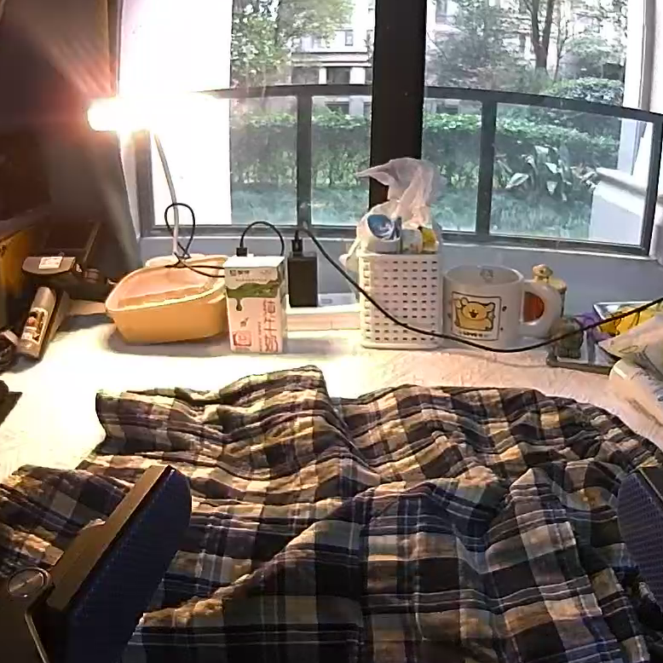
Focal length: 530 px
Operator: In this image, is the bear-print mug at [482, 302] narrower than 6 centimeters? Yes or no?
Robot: No.
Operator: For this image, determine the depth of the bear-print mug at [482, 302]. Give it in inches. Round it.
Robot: About 24 inches from the camera.
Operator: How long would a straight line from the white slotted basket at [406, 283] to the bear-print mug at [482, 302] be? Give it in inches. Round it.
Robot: That's roughly 4 inches.
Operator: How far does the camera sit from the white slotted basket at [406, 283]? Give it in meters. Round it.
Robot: The white slotted basket at [406, 283] sits about 0.59 meters away.
